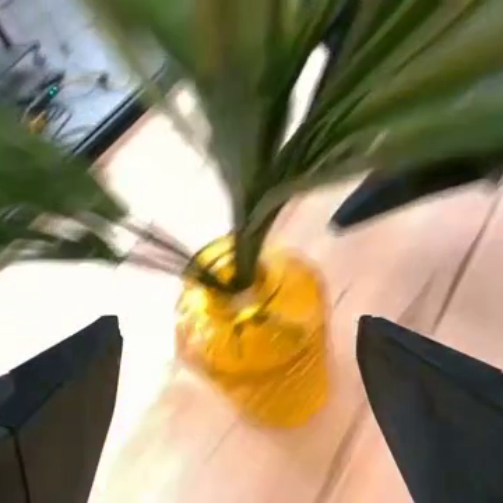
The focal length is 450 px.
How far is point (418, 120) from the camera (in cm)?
9.4
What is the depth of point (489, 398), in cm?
6.5
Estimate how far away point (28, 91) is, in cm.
286.0
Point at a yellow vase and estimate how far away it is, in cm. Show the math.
Pixel: (249, 333)
Endpoints: (178, 340), (324, 337)
Size in pixels = √((324 − 178)² + (340 − 337)²) = 146 px
True size ≈ 6.5 cm
Depth = focal length × true size ÷ size in pixels = 450 × 6.5 ÷ 146 = 20.0 cm
